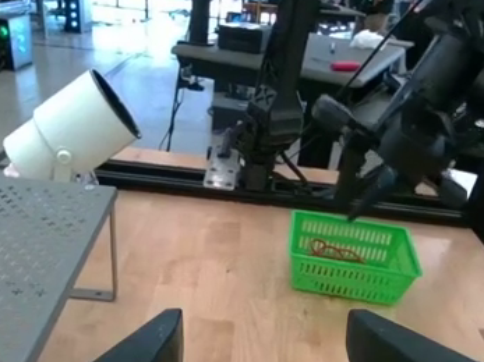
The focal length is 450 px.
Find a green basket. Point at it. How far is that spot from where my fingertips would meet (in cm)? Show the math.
Where the fingertips would meet: at (267, 324), depth ≈ 11.0 cm
Green basket: at (375, 280), depth ≈ 51.4 cm
Ahead = object depth - fingertip depth = 51.4 - 11.0 = 40.4 cm
Right of the fingertips ≈ 16.1 cm
Down from the fingertips ≈ 2.1 cm
Total distance = √(ahead² + right² + down²) = √(40.4² + 16.1² + 2.1²) = 43.5 cm
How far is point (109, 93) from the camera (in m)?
0.588
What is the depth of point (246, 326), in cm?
48.9
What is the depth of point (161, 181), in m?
0.733
